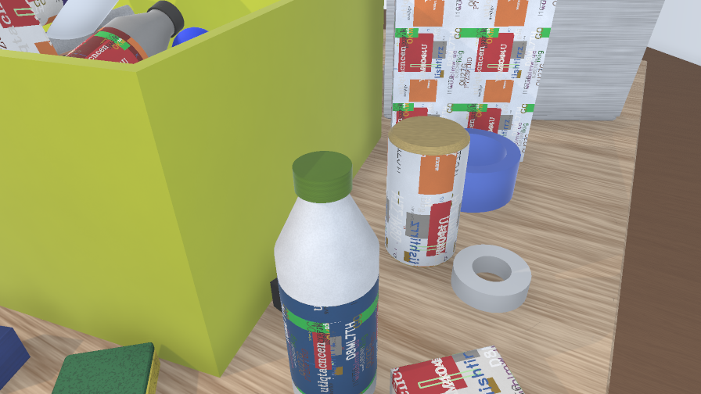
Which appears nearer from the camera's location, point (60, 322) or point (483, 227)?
point (60, 322)

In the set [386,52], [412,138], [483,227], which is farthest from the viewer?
[386,52]

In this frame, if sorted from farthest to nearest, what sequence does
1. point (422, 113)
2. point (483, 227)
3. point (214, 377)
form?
point (422, 113)
point (483, 227)
point (214, 377)

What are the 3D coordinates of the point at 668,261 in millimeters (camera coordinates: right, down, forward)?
(1085, 220, 1600)

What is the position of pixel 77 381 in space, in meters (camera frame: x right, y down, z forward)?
(-0.176, 0.119, 0.302)

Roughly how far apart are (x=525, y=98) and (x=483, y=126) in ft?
0.18

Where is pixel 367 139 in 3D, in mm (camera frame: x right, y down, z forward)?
(21, -71, 581)

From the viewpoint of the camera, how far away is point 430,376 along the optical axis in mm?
295

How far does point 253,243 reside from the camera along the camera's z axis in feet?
1.13

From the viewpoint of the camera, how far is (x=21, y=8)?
382 mm

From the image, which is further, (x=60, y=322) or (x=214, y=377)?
(x=60, y=322)

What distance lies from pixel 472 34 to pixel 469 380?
35.8cm

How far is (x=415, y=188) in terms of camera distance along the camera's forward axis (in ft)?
1.23

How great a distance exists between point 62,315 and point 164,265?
14.8 centimetres

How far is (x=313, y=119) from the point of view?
0.41m

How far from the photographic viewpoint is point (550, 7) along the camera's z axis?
0.48 metres

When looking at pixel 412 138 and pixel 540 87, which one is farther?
pixel 540 87

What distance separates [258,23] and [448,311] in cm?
25.8

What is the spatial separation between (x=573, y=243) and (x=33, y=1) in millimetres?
608

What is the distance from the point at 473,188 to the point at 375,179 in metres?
0.12

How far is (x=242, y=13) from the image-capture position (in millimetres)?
606

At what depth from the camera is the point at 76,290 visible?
334 millimetres

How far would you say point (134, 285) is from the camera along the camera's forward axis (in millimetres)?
304
